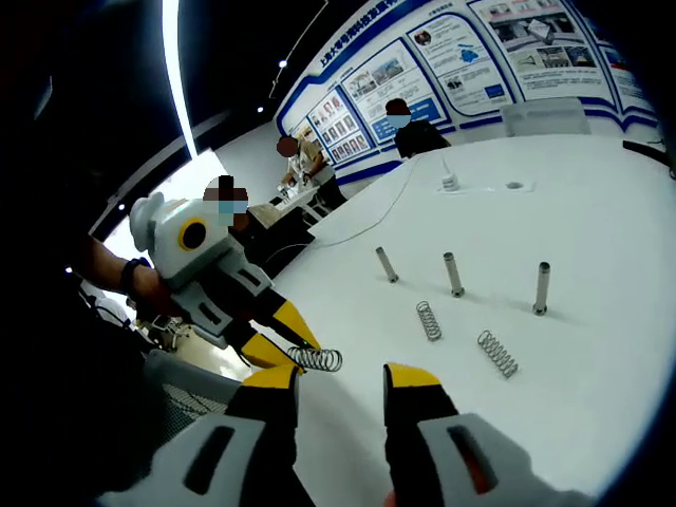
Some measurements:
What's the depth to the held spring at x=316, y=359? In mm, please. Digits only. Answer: 150
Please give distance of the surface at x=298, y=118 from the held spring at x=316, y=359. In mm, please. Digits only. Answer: 4370
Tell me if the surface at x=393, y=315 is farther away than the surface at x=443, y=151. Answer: no
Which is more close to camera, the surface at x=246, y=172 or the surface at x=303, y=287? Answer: surface at x=303, y=287
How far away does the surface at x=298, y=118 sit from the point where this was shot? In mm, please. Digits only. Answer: 3467
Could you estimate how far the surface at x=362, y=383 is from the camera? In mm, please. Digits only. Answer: 209
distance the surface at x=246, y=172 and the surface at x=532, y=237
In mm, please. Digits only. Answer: 4810
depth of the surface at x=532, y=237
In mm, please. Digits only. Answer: 228
